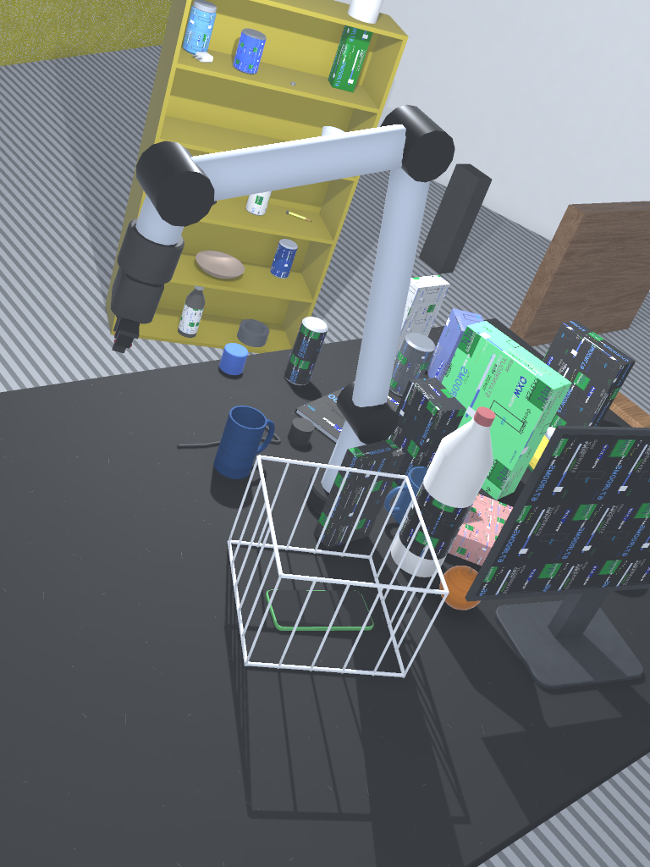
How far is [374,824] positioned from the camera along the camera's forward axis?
132.3 centimetres

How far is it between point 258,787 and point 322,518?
0.512 meters

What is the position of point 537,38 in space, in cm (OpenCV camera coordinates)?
(103.5, -192.1, 510.7)

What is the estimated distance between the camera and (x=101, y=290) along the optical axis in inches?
144.40

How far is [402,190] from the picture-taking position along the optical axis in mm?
1434

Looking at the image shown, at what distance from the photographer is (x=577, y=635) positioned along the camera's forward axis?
67.83 inches

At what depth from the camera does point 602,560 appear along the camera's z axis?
158.6 centimetres

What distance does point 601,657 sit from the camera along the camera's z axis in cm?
170.0

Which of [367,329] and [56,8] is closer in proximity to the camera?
[367,329]

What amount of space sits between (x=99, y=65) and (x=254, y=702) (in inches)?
187.77

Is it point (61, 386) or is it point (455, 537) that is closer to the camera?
point (455, 537)

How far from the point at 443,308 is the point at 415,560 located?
110.47 inches

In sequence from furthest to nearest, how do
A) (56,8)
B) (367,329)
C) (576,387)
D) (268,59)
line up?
(56,8) > (268,59) > (576,387) > (367,329)

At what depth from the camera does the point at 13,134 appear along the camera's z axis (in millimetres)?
4473

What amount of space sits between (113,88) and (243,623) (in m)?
4.347

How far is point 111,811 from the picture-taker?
122.5cm

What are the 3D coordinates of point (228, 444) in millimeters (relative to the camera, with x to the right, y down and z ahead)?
(-161, 19, 1759)
